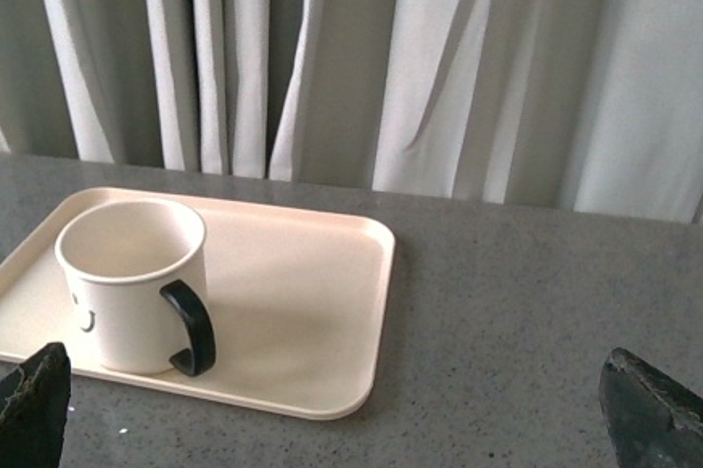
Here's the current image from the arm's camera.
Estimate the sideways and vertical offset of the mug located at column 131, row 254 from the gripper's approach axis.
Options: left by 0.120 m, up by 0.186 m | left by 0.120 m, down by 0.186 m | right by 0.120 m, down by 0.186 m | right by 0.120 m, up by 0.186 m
left by 0.120 m, down by 0.186 m
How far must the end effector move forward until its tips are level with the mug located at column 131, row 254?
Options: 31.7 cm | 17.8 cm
31.7 cm
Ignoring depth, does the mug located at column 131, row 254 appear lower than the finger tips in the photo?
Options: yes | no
no
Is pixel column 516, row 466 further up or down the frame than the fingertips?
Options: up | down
down
